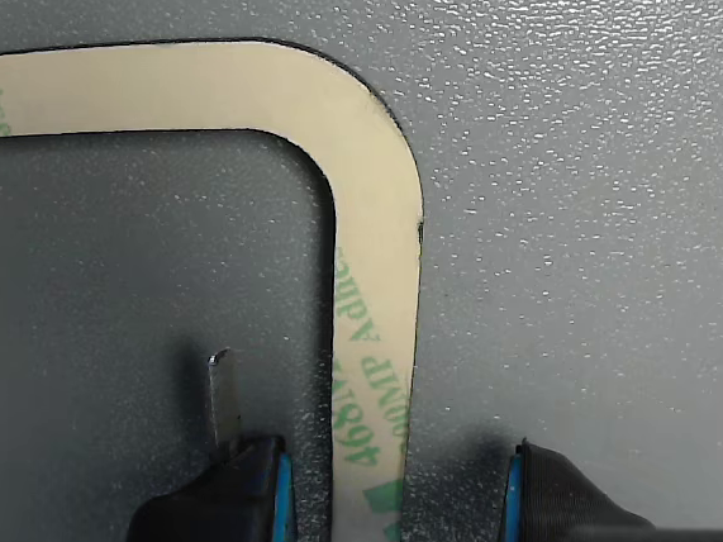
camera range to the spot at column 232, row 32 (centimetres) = 10.9
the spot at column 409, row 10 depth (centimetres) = 10.9
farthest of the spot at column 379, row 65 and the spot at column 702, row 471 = spot at column 702, row 471
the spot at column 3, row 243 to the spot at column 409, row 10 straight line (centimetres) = 6.6
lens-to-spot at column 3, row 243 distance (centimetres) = 11.8
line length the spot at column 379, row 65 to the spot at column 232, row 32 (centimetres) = 2.0
